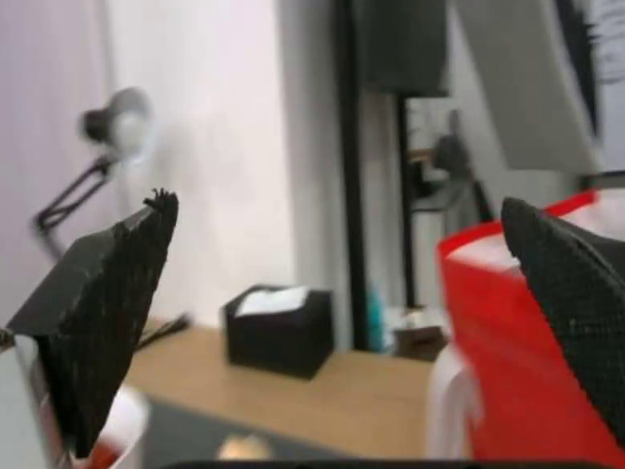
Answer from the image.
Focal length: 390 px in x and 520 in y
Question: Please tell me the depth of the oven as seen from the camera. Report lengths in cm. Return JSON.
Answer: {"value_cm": null}

